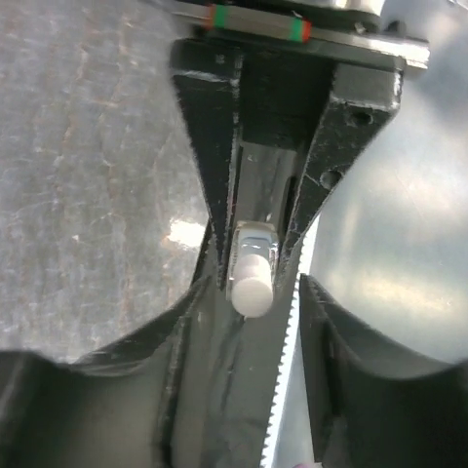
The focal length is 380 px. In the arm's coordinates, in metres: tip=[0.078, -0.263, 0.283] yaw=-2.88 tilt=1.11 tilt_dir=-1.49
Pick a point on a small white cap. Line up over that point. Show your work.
Small white cap: pixel (252, 287)
Going straight down, the gripper lands at: (256, 283)
Error right in the picture ~ -0.006 m
Error up in the picture ~ -0.003 m
Picture right, in the arm's axes = (cos(yaw), sin(yaw)) = (cos(-2.88), sin(-2.88)) = (-0.966, -0.259)
Picture up, in the arm's axes = (-sin(yaw), cos(yaw)) = (0.259, -0.966)
Move = error right * picture right + error up * picture up = -0.006 * (-0.966, -0.259) + (-0.003) * (0.259, -0.966) = (0.005, 0.004) m
Target = tip + move = (0.078, -0.263) + (0.005, 0.004) = (0.083, -0.259) m
Distance to move = sqrt(0.005**2 + 0.004**2) = 0.006 m
Lined up to begin with (within 0.02 m)? 0.006 < 0.02, so yes
